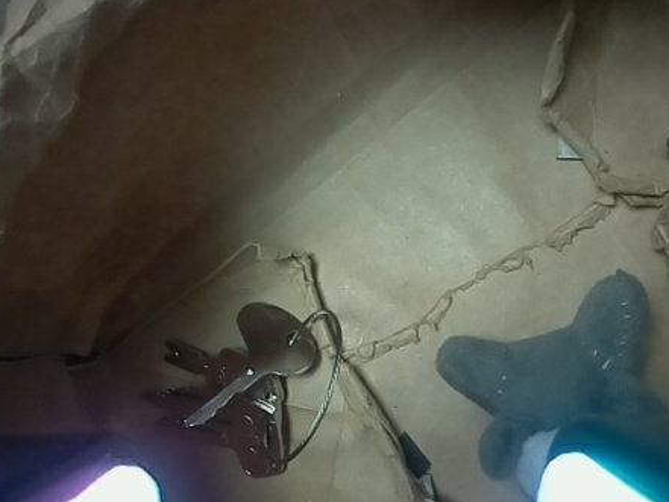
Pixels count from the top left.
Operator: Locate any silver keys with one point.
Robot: <249, 379>
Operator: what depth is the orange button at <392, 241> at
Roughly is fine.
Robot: This image doesn't seem to have an orange button in it.
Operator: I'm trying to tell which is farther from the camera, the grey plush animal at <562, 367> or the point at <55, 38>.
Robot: From the camera's viewpoint, the farther of the grey plush animal at <562, 367> and the point at <55, 38> is the grey plush animal at <562, 367>.
